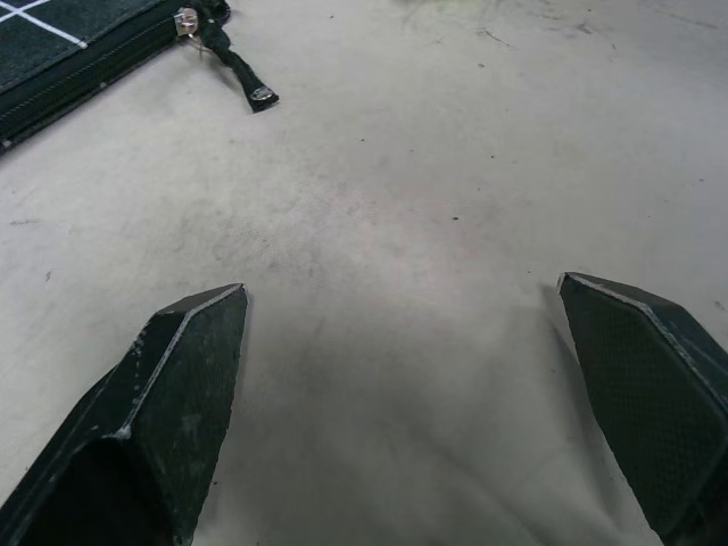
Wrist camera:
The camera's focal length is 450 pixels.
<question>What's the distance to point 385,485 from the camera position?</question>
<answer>Roughly 86 millimetres from the viewpoint.</answer>
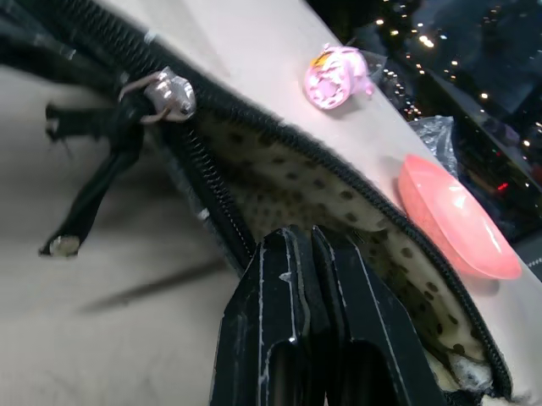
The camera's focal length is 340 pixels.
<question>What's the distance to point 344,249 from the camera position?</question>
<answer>Roughly 76 millimetres from the viewpoint.</answer>
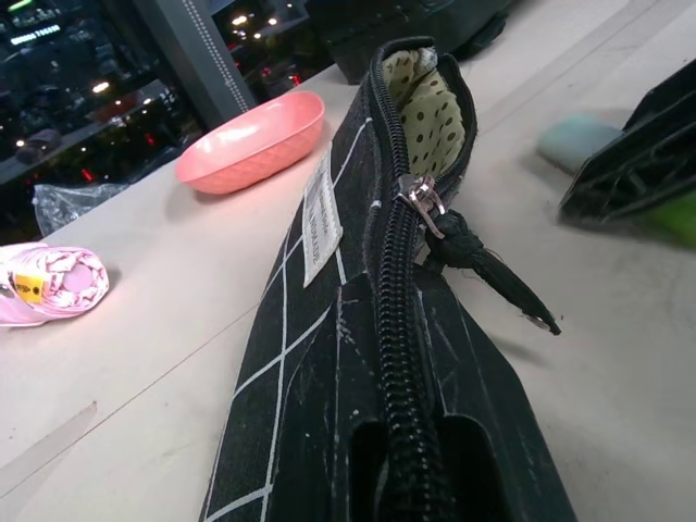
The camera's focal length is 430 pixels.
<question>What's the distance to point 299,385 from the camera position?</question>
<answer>Roughly 67 millimetres from the viewpoint.</answer>
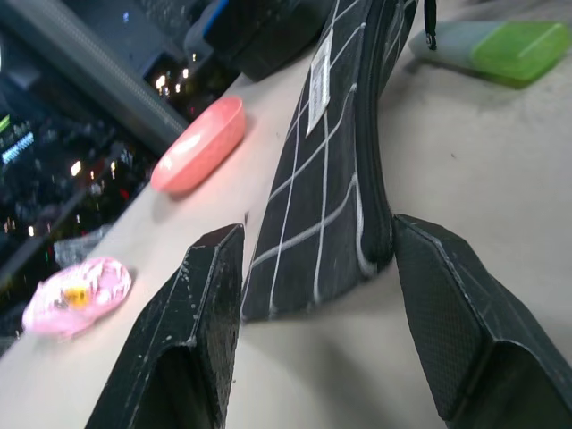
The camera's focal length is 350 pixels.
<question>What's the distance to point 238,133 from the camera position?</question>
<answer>Roughly 402 millimetres from the viewpoint.</answer>
